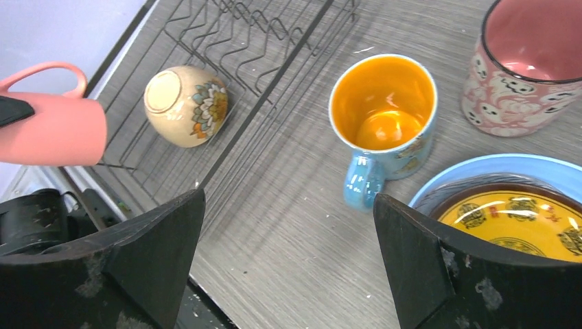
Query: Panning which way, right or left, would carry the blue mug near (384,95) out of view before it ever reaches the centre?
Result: left
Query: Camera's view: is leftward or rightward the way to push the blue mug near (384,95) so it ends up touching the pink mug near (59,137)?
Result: leftward
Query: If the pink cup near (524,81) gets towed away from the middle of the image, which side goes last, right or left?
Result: left
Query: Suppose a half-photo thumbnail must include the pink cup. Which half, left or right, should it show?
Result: right
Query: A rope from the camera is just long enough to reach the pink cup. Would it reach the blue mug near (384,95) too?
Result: no
